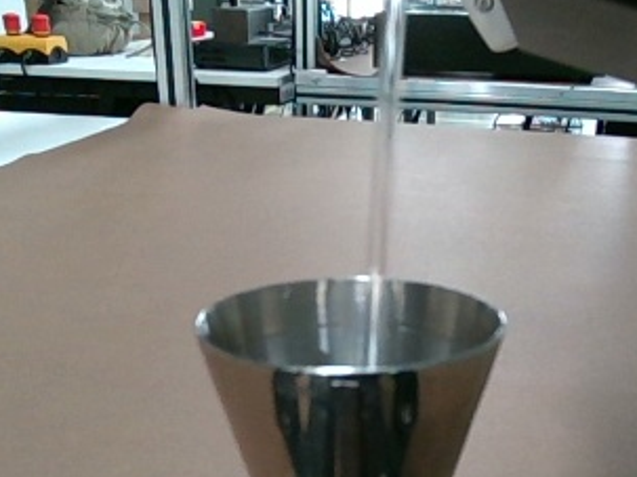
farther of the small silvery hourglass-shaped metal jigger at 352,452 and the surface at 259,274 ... surface at 259,274
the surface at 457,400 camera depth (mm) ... 115
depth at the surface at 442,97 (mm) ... 1692
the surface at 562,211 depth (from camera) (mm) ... 710
